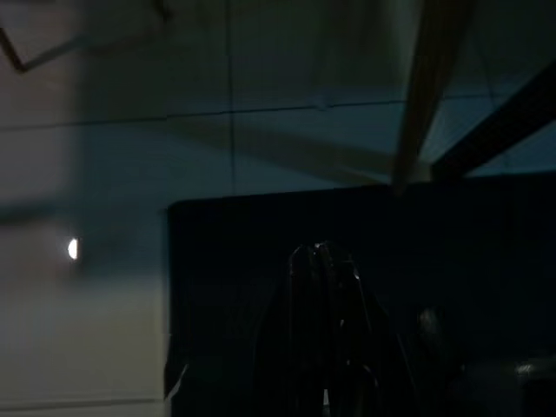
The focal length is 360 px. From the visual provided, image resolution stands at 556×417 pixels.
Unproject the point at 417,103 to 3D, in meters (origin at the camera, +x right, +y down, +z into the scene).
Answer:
(0.177, -0.139, 0.469)

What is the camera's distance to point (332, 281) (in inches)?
3.21

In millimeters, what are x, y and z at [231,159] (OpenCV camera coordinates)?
(-113, -107, 776)

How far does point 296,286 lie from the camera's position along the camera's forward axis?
0.266ft

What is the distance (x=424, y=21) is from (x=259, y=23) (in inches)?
23.09

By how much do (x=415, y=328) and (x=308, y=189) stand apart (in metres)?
0.340

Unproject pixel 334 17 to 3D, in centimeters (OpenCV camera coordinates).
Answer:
(12.8, -47.4, 87.8)

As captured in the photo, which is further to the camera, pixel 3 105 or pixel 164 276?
pixel 3 105

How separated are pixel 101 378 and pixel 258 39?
0.807 metres

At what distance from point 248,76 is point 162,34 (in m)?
0.247

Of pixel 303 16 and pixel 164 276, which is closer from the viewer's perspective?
pixel 164 276

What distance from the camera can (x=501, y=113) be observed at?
510 mm

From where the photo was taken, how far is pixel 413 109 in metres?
0.486

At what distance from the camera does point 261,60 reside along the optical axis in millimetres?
847

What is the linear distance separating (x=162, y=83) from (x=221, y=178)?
28.7 centimetres

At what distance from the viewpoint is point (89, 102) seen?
2.727 feet

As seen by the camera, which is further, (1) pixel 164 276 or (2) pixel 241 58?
(2) pixel 241 58

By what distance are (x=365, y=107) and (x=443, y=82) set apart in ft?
1.252

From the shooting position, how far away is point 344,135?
0.789 metres

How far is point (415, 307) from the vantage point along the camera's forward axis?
0.677 meters

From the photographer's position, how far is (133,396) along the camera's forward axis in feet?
2.128
